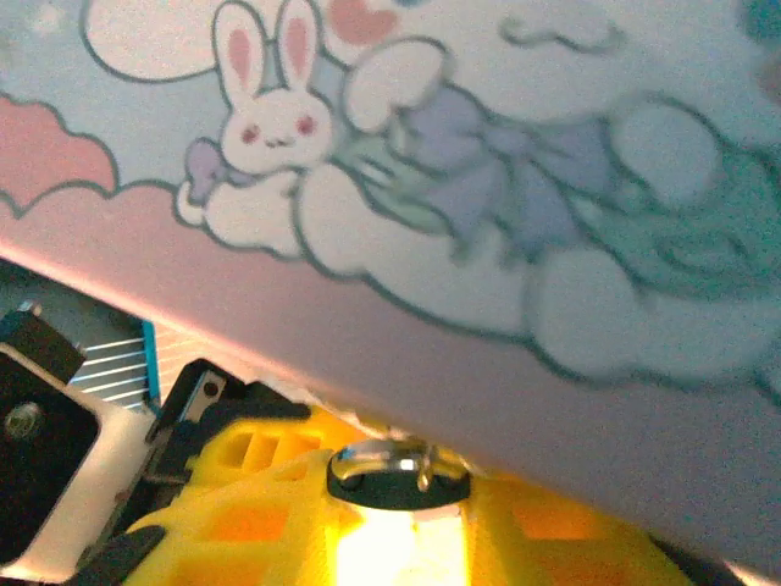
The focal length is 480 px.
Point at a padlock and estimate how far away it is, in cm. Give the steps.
Location: (397, 474)
Edge pixels: (327, 472), (470, 478)
Apparent span = √((470 - 327)² + (478 - 472)²) = 143 px
Actual span ≈ 2.4 cm
Distance from the camera = focal length · actual span / apparent span = 480 · 2.4 / 143 = 8.1 cm
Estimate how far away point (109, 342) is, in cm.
61.4
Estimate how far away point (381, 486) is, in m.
0.080
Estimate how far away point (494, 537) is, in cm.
6.3
